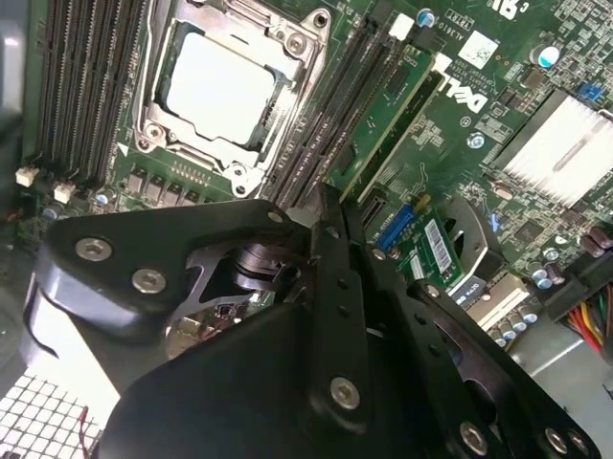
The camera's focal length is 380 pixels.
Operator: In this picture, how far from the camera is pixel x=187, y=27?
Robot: 16.3 cm.
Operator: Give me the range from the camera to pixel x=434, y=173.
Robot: 19.8 cm.
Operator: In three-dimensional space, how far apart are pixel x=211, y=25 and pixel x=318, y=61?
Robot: 4.9 cm.
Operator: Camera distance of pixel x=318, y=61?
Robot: 17.0 cm.
